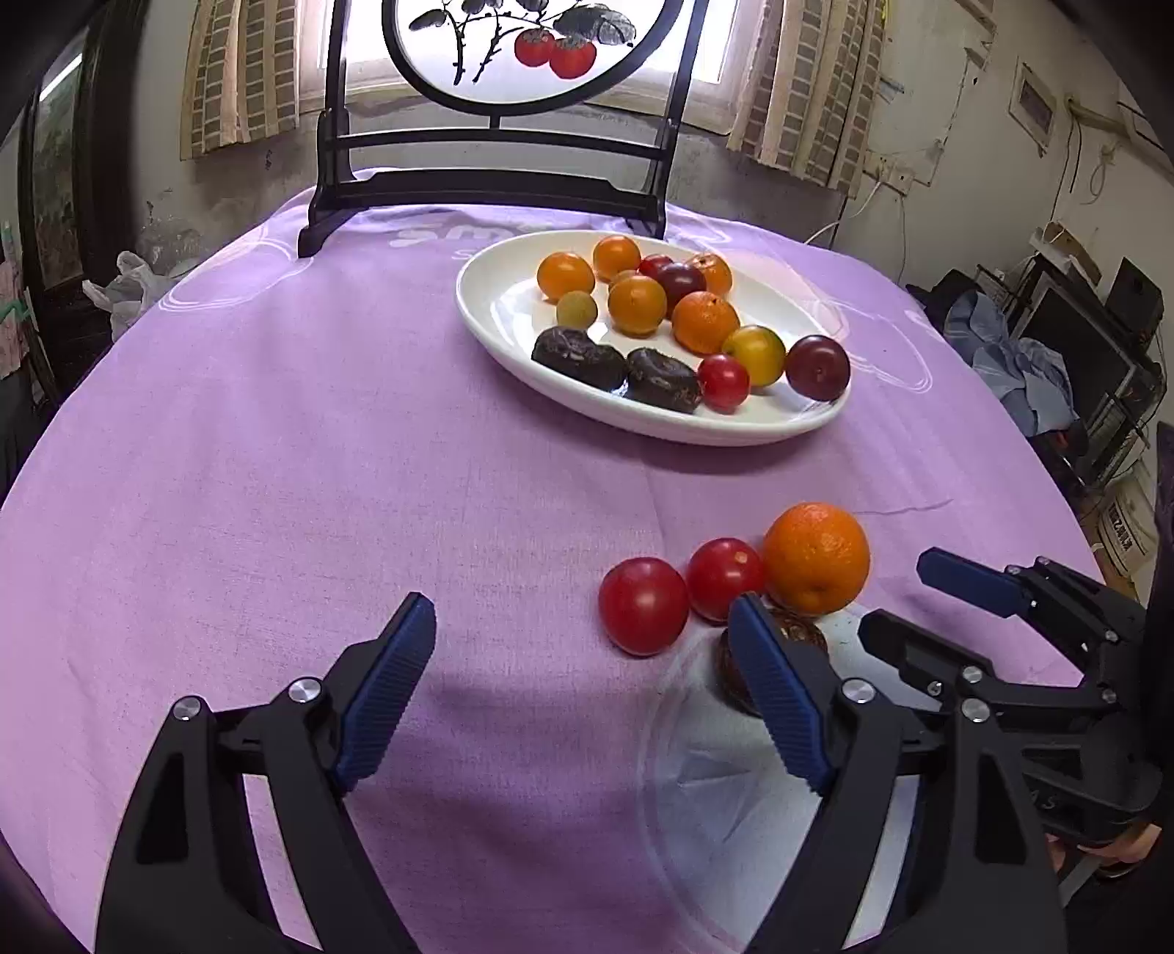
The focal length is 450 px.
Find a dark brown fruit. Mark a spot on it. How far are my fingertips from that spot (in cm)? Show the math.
Where the fingertips would meet: pixel (580, 601), depth ≈ 13.1 cm
Dark brown fruit: pixel (658, 379), depth ≈ 20.7 cm
Ahead = object depth - fingertip depth = 20.7 - 13.1 = 7.6 cm
Right of the fingertips ≈ 3.7 cm
Down from the fingertips ≈ -8.4 cm
Distance = √(ahead² + right² + down²) = √(7.6² + 3.7² + (-8.4)²) = 11.9 cm
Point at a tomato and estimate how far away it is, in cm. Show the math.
Location: (642, 591)
Edges: (643, 558), (643, 655)
Span in the image = 655 - 558 = 97 px
Physical span ≈ 3.2 cm
Depth = focal length × physical span / span in the image = 450 × 3.2 / 97 = 14.8 cm
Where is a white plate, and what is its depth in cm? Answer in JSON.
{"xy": [503, 306], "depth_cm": 27.3}
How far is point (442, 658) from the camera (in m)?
0.137
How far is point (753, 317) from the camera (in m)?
0.327
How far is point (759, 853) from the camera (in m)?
0.103
